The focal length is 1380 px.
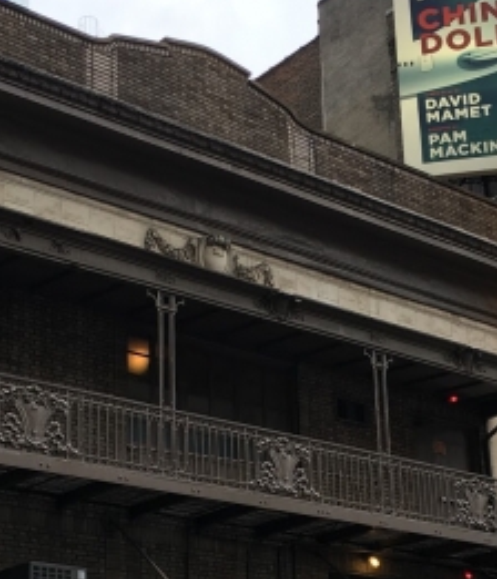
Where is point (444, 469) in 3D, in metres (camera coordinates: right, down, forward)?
(2.99, 2.73, 20.88)

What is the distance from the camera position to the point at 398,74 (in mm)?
29410

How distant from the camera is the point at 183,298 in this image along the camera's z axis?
18724mm

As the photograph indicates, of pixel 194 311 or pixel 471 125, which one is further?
pixel 471 125

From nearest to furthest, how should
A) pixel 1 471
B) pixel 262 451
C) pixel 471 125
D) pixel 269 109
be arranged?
pixel 1 471 → pixel 262 451 → pixel 269 109 → pixel 471 125

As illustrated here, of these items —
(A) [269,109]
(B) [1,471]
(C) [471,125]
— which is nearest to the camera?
(B) [1,471]

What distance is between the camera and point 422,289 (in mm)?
24039

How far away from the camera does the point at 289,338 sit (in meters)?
20.8

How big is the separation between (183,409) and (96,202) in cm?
320

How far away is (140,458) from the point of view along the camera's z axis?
18278 mm

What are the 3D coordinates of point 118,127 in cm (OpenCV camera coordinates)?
(-181, -225, 1973)

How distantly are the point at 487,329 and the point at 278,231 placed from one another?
16.6 ft

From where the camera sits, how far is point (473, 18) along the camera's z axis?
29.6 m

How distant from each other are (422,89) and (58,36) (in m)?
10.8

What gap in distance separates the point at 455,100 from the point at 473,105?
38 centimetres

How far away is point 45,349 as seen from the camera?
18756mm

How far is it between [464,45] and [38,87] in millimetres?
12801

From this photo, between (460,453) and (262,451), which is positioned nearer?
(262,451)

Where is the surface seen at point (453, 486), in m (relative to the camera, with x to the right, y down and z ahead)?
(3.26, 3.12, 21.69)

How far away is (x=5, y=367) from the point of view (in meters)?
18.2

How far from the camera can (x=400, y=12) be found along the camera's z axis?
29785 millimetres

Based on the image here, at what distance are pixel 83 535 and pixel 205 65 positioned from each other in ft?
27.0

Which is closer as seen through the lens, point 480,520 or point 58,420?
point 58,420
